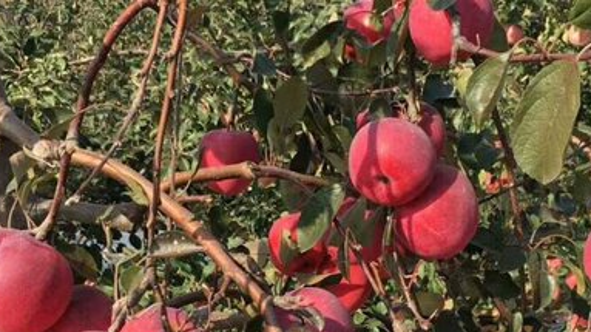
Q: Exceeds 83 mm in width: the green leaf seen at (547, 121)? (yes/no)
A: No
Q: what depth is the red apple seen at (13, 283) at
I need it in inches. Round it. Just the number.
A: 44
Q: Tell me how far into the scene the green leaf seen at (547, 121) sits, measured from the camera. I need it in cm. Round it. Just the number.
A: 113
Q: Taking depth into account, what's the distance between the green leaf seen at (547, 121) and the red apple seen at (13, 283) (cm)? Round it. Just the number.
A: 39
